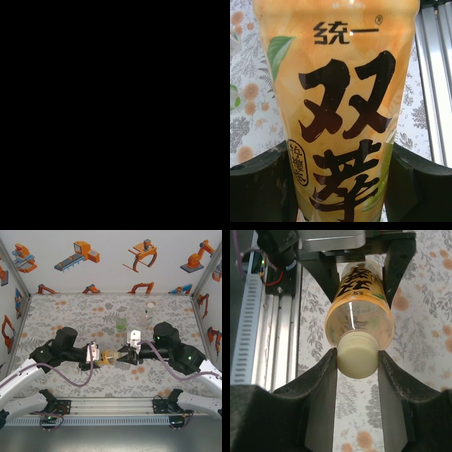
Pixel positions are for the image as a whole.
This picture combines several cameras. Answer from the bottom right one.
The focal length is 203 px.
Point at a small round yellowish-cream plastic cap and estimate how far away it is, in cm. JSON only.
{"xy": [357, 353], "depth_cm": 13.8}
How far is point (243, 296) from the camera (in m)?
0.478
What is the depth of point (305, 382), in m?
0.085
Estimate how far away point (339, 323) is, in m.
0.167
